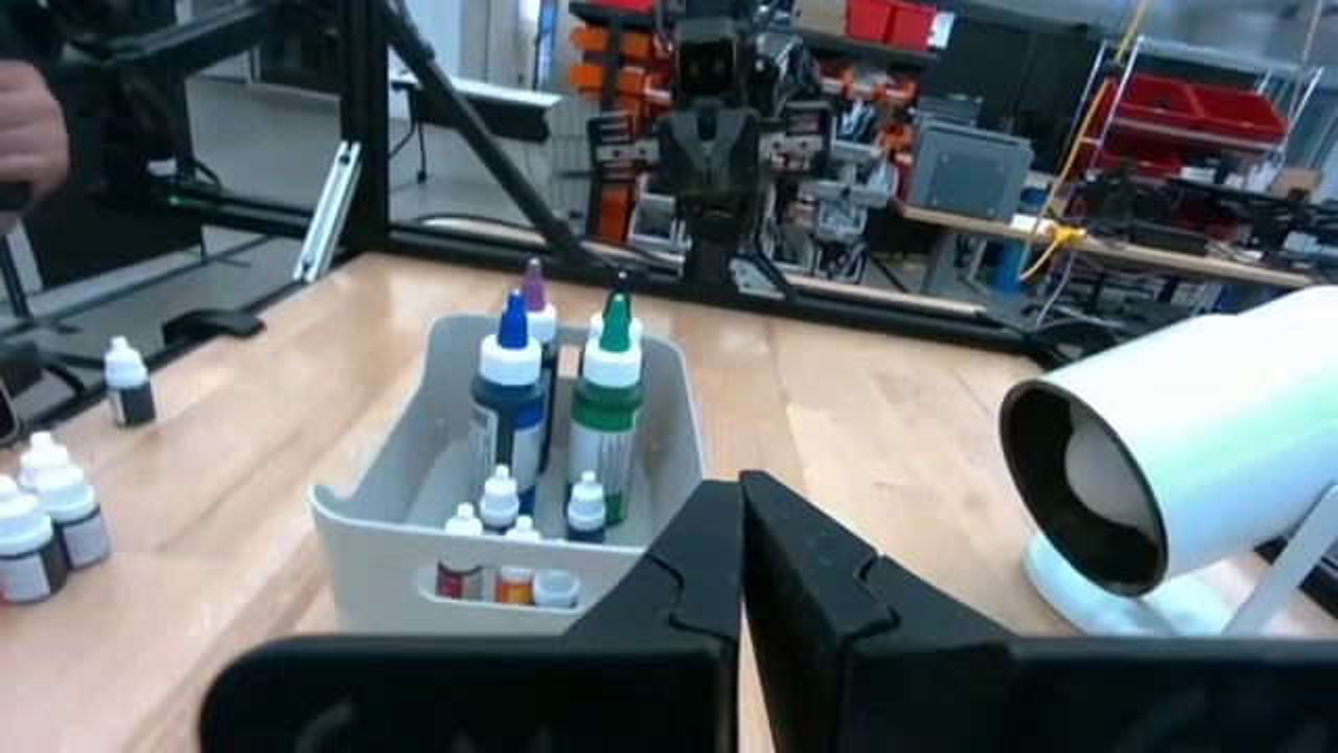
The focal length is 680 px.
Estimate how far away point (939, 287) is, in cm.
263.8
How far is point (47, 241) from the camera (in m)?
2.138
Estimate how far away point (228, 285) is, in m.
2.478
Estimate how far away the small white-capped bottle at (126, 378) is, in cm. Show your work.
True span ≈ 5.0 cm
Opposite edges: (119, 336), (135, 425)
Span in pixels = sqrt((135 - 119)^2 + (425 - 336)^2) = 90 px
Distance from the camera = focal length * true span / span in pixels = 680 * 5.0 / 90 = 37.8 cm
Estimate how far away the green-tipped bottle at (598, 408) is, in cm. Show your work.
True span ≈ 3.0 cm
Opposite edges: (574, 405), (636, 413)
Span in pixels = sqrt((636 - 574)^2 + (413 - 405)^2) = 63 px
Distance from the camera = focal length * true span / span in pixels = 680 * 3.0 / 63 = 32.4 cm
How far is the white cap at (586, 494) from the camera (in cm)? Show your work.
True span ≈ 2.7 cm
Opposite edges: (586, 471), (586, 530)
Span in pixels = 530 - 471 = 59 px
Distance from the camera = focal length * true span / span in pixels = 680 * 2.7 / 59 = 31.1 cm
